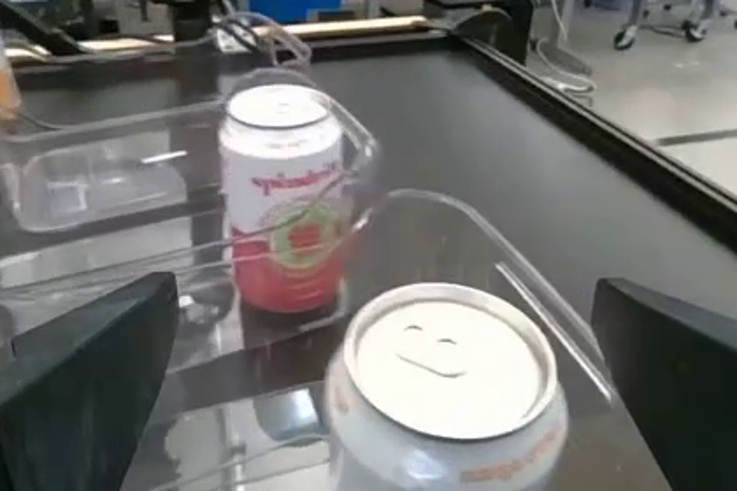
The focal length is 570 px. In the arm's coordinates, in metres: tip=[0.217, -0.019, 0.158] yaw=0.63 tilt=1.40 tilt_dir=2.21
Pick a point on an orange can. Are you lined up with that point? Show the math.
Orange can: at (444, 376)
Going straight down, the gripper lands at: (388, 432)
Offset right in the picture ≈ 0.016 m
Offset up in the picture ≈ 0.015 m
Picture right, in the arm's axes = (cos(yaw), sin(yaw)) = (cos(0.63), sin(0.63)) = (0.808, 0.589)
Picture up, in the arm's axes = (-sin(yaw), cos(yaw)) = (-0.589, 0.808)
Move = offset right · picture right + offset up · picture up = 0.016 · (0.808, 0.589) + 0.015 · (-0.589, 0.808) = (0.004, 0.022) m
Target = tip + move = (0.217, -0.019) + (0.004, 0.022) = (0.221, 0.003) m
Length of the move = √(0.004² + 0.022²) = 0.022 m
Lined up (within 0.02 m)? 0.022 ≥ 0.02, so no
